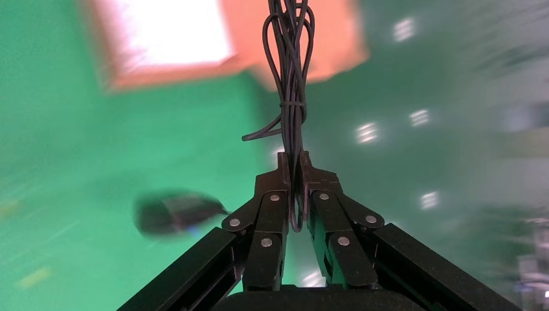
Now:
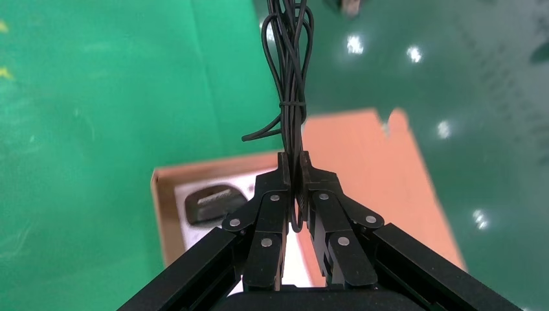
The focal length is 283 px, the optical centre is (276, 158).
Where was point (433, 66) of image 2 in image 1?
out of view
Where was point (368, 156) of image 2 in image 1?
out of view
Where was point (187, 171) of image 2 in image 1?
out of view
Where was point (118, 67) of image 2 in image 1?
out of view
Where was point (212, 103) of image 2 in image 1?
out of view
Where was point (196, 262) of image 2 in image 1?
on the gripper
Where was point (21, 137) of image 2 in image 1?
out of view
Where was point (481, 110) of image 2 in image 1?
out of view
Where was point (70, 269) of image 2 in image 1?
out of view
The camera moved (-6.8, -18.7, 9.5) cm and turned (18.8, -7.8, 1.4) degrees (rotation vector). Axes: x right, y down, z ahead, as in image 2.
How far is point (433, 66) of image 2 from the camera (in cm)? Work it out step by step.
Match in image 1: out of view, so can't triangulate
Depth ≈ 66.9 cm
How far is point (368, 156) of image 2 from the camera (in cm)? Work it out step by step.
Match in image 1: out of view, so can't triangulate
Depth ≈ 41.6 cm
